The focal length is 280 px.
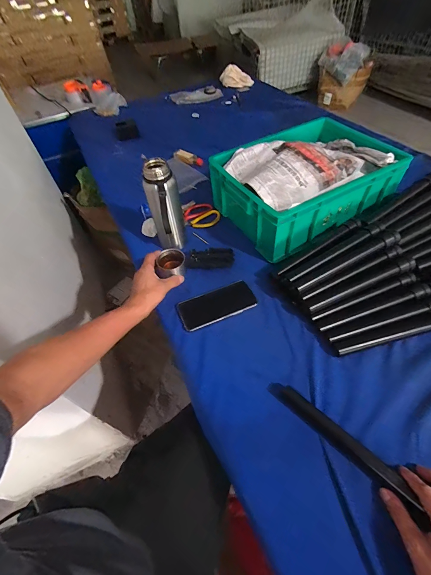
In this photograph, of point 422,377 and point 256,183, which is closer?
point 422,377

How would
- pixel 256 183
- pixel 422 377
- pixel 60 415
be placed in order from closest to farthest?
pixel 422 377 < pixel 256 183 < pixel 60 415

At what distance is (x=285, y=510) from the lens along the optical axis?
401mm

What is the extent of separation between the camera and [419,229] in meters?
0.617

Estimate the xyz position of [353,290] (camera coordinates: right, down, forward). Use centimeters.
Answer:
(27.9, 0.5, 55.9)

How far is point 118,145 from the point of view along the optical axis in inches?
42.94

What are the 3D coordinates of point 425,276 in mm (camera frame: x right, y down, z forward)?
(431, -23, 566)

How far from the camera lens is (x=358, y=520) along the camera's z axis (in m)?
0.363

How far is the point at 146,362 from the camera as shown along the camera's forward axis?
145.1 centimetres

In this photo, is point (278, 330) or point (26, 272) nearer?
point (278, 330)

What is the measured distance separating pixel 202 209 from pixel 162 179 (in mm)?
241

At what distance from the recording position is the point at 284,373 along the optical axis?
0.498 metres

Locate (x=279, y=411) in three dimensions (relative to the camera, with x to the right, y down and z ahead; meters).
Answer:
(0.108, 0.209, 0.465)

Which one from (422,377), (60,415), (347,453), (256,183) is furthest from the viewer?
(60,415)

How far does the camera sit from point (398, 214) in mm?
640

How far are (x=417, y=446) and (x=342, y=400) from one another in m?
0.114

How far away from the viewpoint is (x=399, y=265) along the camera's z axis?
562 mm

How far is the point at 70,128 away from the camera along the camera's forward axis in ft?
4.686

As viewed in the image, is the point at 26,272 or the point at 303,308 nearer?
the point at 303,308

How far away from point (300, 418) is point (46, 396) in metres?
0.390

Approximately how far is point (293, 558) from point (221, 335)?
33.8 centimetres

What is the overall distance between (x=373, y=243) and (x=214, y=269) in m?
0.345

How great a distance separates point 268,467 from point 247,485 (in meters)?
0.042
